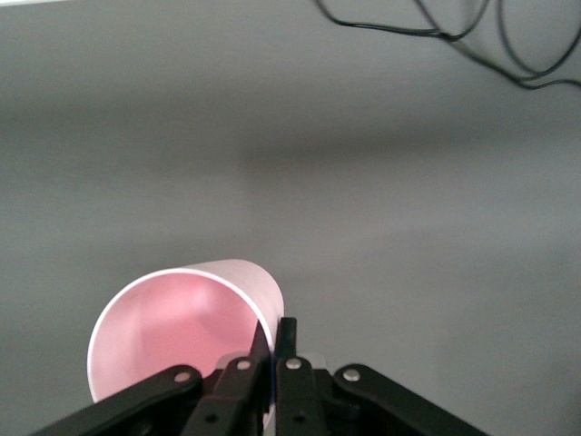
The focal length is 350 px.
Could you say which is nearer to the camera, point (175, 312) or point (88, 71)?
point (175, 312)

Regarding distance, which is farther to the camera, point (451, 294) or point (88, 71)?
point (451, 294)

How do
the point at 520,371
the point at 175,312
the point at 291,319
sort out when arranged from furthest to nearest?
the point at 520,371 > the point at 175,312 > the point at 291,319

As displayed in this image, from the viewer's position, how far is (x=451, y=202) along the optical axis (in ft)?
1.314

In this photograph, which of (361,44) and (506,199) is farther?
(506,199)

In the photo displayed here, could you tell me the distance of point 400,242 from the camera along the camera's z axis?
0.404 metres

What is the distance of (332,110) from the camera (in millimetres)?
384

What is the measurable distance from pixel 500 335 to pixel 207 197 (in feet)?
1.265

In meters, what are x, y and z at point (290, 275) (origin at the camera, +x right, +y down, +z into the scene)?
(-0.002, 0.065, 0.405)

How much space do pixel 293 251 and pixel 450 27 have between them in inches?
11.73

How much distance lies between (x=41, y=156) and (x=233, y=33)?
249 millimetres

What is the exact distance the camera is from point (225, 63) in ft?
1.229

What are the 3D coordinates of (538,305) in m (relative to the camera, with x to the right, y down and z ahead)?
(0.296, 0.104, 0.418)

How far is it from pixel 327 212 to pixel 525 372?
0.319m

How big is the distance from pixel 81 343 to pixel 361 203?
365mm

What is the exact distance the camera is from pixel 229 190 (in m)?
0.391

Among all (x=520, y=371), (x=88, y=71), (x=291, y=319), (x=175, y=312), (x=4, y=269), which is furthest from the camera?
(x=520, y=371)

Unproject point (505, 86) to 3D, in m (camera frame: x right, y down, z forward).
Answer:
(0.236, -0.147, 0.386)

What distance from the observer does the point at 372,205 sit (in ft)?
1.307

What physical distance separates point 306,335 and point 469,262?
0.210 metres

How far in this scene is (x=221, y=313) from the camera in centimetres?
21.4

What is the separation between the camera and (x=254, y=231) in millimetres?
398

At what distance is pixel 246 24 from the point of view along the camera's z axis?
14.57 inches
